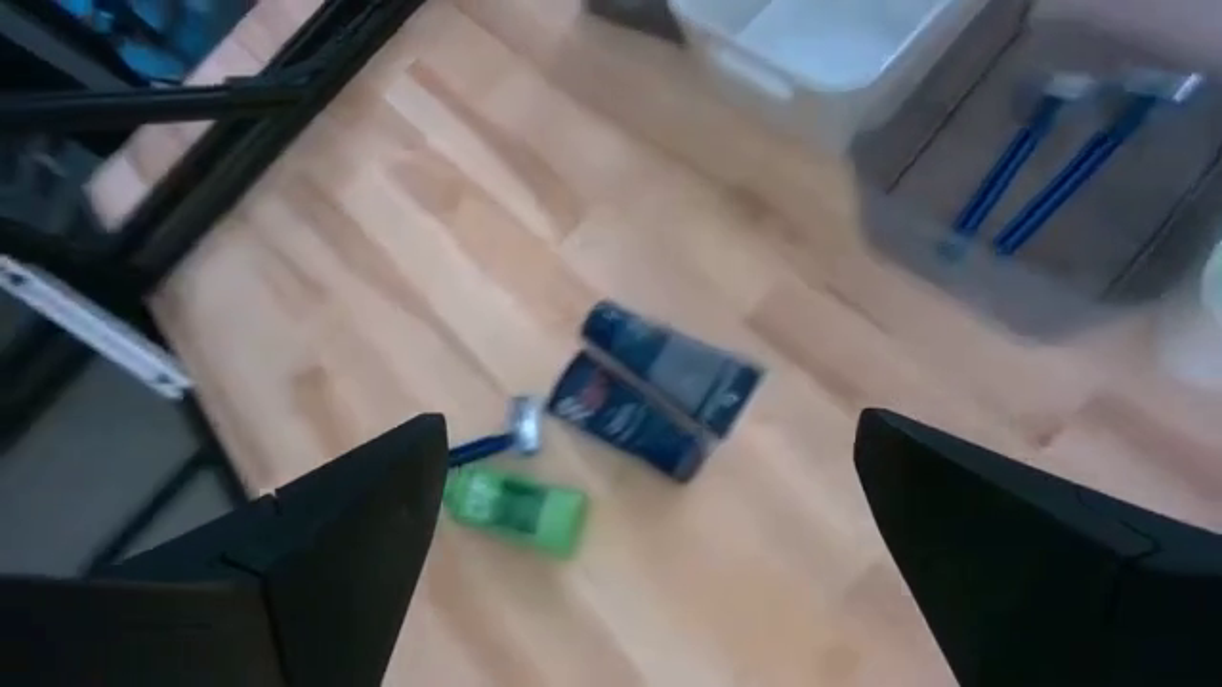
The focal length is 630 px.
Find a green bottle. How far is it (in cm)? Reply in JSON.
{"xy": [499, 502], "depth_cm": 35.1}
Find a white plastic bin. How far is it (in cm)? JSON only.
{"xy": [821, 60], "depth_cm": 39.5}
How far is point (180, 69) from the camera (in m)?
2.053
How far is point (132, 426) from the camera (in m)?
0.503
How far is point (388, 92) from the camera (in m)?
0.521
